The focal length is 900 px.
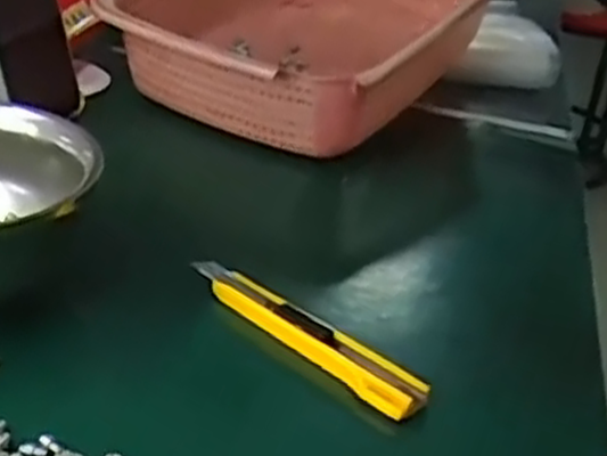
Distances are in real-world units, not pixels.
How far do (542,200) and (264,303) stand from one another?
0.820ft

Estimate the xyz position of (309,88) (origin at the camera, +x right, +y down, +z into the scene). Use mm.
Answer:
(3, -82, 531)

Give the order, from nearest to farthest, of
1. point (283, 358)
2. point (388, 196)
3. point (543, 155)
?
point (283, 358) → point (388, 196) → point (543, 155)

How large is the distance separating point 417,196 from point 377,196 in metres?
0.025

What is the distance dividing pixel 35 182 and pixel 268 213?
19.6 centimetres

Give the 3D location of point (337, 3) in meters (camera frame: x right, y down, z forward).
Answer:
(0.030, -0.197, 0.799)

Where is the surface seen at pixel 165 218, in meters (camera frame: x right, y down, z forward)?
(-0.095, -0.007, 0.616)

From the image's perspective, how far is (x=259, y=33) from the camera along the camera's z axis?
89.3 cm

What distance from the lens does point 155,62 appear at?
1.884ft

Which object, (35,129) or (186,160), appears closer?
(35,129)

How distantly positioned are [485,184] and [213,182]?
0.175m

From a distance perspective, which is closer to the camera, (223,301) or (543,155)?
(223,301)

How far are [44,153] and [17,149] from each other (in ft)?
0.046

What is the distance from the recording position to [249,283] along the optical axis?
0.422m

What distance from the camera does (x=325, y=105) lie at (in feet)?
1.768

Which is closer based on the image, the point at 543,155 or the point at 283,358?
the point at 283,358

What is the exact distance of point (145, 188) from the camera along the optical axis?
619mm

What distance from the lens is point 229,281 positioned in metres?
0.426

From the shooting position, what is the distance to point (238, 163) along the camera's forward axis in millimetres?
590

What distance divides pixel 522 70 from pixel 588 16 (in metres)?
1.820

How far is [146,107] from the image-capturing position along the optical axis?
620 mm

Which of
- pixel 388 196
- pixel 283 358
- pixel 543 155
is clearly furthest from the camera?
pixel 543 155

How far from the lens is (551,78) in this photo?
0.743 m
